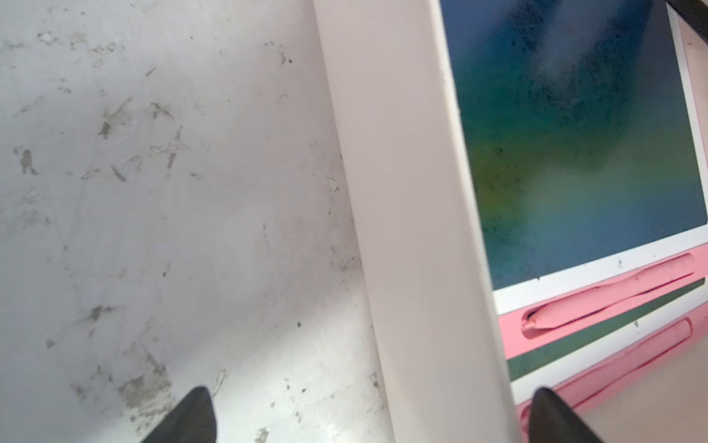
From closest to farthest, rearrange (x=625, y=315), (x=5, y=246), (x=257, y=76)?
(x=5, y=246) → (x=257, y=76) → (x=625, y=315)

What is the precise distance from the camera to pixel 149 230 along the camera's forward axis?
5.02 inches

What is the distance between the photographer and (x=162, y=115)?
0.13 m

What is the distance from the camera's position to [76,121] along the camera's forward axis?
121 mm

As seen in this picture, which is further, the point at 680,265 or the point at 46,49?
the point at 680,265

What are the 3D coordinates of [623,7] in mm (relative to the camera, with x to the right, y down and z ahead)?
(127, -95, 179)

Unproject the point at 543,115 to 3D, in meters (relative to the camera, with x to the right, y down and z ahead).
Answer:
(0.075, -0.040, 0.157)

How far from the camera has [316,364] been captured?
0.480 feet

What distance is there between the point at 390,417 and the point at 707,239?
187 millimetres

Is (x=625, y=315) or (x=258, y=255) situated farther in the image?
(x=625, y=315)

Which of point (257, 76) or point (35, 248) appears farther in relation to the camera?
point (257, 76)

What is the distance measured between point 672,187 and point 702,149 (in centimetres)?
3.6

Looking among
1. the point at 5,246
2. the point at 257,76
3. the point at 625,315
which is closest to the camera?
the point at 5,246

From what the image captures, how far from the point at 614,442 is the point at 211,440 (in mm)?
165

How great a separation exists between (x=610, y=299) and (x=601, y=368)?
2.8 cm

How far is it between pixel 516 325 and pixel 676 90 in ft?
0.49

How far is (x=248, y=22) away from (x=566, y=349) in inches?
6.67

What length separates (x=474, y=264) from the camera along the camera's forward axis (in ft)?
0.27

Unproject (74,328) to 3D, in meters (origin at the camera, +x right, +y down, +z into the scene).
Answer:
(-0.074, 0.026, 0.120)

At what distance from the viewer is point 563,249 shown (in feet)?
0.54

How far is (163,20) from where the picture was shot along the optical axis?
0.425 ft

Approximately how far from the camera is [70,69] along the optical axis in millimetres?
120

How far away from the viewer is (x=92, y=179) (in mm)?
122
